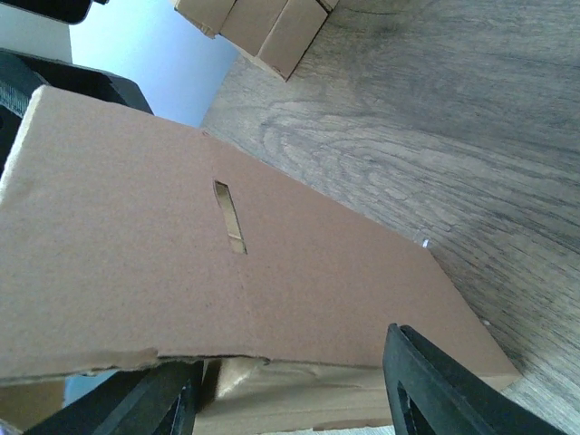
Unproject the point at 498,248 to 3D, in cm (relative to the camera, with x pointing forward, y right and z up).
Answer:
(21.3, 12.8, -1.9)

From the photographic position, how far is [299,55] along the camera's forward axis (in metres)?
0.447

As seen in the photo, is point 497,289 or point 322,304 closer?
point 322,304

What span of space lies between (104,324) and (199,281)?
0.023 meters

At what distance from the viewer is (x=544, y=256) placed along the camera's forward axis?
0.640 feet

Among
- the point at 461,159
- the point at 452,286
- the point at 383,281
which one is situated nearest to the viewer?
the point at 383,281

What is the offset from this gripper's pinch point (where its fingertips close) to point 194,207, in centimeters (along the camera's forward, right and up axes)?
(0.4, -2.8, 3.7)

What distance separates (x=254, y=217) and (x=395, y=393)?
65 millimetres

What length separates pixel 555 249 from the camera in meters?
0.192

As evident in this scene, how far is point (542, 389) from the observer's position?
0.585 feet

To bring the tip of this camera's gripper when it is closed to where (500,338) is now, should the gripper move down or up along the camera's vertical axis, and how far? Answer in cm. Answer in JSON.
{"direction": "down", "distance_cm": 3.4}

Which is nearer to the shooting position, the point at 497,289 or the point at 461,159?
the point at 497,289

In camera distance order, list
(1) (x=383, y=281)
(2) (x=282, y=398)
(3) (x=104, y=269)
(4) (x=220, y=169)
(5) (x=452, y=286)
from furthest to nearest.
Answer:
(5) (x=452, y=286), (1) (x=383, y=281), (4) (x=220, y=169), (2) (x=282, y=398), (3) (x=104, y=269)

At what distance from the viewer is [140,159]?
3.97 inches

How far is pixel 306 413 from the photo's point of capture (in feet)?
0.399

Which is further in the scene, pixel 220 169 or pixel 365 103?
pixel 365 103

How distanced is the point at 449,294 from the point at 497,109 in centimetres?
13.5

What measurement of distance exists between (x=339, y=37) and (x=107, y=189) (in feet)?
1.288

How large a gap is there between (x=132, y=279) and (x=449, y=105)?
0.271 meters

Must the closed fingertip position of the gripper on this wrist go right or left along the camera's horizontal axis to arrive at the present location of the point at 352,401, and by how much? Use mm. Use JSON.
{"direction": "right", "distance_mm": 21}

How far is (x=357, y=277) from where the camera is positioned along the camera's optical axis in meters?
0.135

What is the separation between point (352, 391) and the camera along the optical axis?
0.111 meters

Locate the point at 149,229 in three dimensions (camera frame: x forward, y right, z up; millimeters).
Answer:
(84, -33, -3)

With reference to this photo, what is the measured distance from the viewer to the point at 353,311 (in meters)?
0.115

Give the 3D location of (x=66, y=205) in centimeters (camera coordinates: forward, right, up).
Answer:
(7.6, -4.8, 0.3)

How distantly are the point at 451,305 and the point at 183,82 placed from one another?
61.3cm

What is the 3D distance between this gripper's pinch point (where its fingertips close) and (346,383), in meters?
0.022
